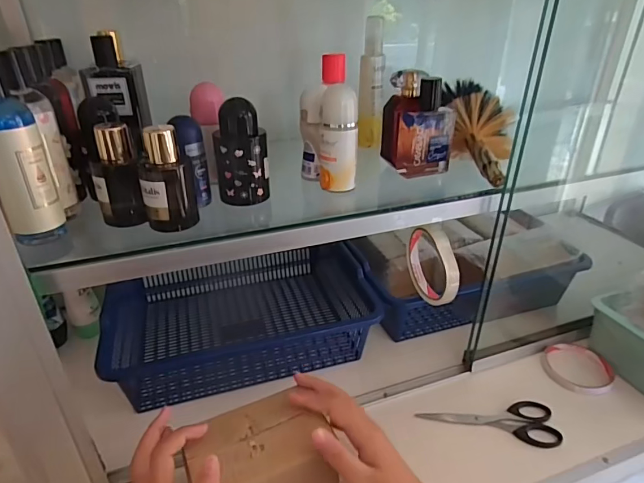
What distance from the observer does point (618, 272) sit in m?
0.775

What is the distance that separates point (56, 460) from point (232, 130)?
1.115ft

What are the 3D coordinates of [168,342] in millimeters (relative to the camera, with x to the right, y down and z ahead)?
(-222, 145, 611)

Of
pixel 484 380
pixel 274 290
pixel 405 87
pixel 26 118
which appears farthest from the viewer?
pixel 274 290

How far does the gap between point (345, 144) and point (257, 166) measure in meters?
0.094

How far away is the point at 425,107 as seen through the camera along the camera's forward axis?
470 millimetres

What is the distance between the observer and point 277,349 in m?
0.603

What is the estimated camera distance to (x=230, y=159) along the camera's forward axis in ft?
1.347

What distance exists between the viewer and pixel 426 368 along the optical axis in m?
0.574

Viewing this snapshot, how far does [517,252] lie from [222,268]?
0.509 metres

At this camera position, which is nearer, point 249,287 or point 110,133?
point 110,133

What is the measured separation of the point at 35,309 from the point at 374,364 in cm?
41.0

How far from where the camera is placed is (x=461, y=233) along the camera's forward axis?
698 mm

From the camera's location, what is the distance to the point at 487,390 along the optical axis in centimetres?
53.2

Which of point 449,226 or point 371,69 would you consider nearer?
point 371,69

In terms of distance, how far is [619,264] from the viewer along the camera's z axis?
2.544ft

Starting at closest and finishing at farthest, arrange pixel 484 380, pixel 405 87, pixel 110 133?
1. pixel 110 133
2. pixel 405 87
3. pixel 484 380

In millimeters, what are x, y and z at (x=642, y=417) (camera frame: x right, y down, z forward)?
(378, 207, 515)

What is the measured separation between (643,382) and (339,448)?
409 mm

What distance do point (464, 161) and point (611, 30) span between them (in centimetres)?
50.9

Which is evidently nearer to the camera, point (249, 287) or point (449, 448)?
point (449, 448)

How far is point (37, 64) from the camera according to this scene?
1.311ft

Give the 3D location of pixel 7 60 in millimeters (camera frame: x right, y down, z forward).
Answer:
(-259, -149, 342)
